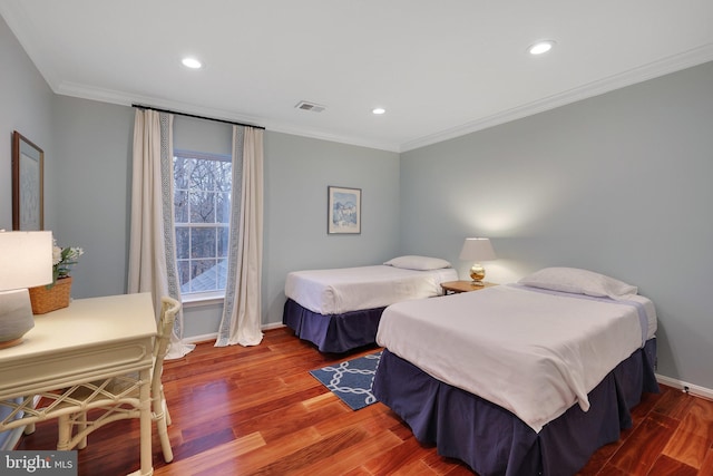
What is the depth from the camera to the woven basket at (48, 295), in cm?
172.1
